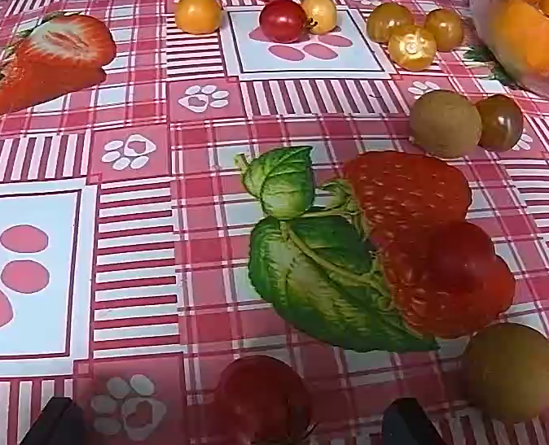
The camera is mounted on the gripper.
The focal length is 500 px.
> How far back from the lens is point (494, 89) (centimeters)? Tell me briefly.
It's roughly 21.8 cm from the lens.
> What's the depth to point (95, 207) (centimeters)? Tell me briefly.
The depth is 15.8 cm.
> the camera and point (259, 338) less than 30 cm apart? True or false?
true
> Relative to the camera, is point (284, 296) nearer than point (21, 401)? True or false?
false
